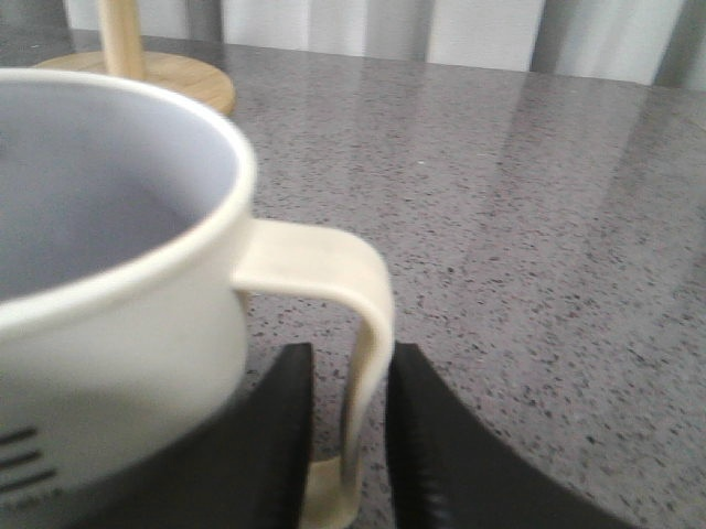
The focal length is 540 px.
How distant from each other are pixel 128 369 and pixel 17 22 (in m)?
0.52

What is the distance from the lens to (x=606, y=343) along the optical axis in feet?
0.69

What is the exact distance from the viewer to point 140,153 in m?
0.11

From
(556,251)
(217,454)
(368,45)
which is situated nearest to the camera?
(217,454)

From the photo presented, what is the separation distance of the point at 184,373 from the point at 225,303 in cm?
1.1

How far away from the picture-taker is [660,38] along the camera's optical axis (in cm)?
49.9

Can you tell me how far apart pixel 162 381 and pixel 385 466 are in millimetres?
40

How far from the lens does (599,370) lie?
199mm

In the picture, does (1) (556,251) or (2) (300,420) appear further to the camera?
(1) (556,251)

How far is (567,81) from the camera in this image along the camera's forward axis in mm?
497

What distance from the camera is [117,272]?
0.06 meters

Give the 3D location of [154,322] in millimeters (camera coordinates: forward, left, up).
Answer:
(69, 25, -9)

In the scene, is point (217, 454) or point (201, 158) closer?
point (217, 454)

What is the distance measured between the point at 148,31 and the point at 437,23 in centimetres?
25.3

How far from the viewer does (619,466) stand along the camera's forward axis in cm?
16.6

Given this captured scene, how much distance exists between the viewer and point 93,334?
0.06 m

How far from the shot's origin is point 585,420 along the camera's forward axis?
0.18 metres

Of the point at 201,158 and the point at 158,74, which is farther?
the point at 158,74

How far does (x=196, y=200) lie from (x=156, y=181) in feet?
0.04

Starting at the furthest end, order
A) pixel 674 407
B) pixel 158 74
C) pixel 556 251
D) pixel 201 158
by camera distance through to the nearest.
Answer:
pixel 158 74 → pixel 556 251 → pixel 674 407 → pixel 201 158

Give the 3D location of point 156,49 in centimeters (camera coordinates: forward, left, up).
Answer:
(45.1, 15.9, 16.7)

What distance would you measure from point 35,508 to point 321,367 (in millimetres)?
47

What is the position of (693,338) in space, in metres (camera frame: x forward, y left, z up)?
(0.219, -0.138, -0.035)
